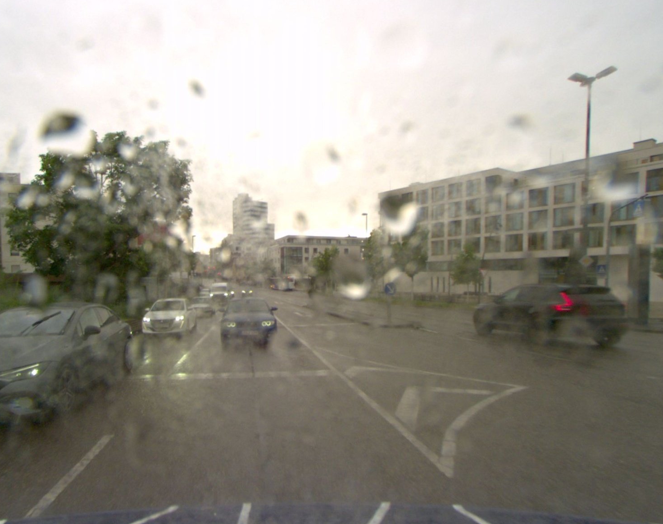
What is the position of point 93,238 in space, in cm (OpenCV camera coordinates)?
(-1237, -130, 1943)

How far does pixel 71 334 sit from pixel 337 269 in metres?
54.8

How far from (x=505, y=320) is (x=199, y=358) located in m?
8.99

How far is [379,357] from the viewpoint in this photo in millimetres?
10368

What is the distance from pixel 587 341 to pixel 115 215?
19886mm

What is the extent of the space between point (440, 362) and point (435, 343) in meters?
3.35

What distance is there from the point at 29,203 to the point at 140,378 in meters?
16.7

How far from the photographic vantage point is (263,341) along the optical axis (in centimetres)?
1268

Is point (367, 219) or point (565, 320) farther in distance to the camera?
point (367, 219)

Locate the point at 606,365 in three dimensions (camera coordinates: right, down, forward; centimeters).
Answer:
(561, 224, 990)

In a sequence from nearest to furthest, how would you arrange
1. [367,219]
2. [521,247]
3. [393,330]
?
1. [393,330]
2. [367,219]
3. [521,247]

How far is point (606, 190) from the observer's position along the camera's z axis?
212ft

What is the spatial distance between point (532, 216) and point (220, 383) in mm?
71394

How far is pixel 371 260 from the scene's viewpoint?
47.9m

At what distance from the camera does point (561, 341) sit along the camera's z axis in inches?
440

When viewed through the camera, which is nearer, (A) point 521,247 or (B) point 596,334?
(B) point 596,334

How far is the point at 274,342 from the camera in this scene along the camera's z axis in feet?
42.3

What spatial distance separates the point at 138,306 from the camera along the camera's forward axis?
2014 centimetres

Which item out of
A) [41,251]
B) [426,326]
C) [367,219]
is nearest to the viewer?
[426,326]

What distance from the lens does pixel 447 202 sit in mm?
80396

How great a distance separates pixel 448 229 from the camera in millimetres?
80197

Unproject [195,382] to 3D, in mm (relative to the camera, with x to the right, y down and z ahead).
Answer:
(-2594, 2281, 7270)
